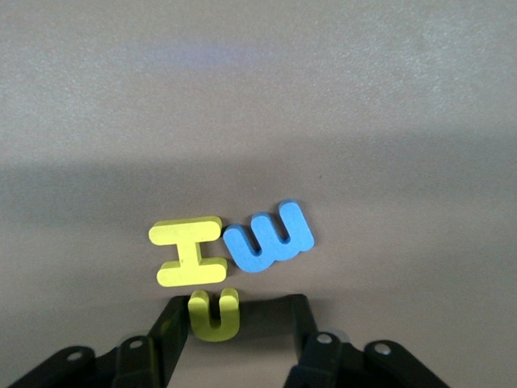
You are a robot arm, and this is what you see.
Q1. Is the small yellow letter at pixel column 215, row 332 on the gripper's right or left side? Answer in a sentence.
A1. In this image, the small yellow letter at pixel column 215, row 332 sits on the gripper's left.

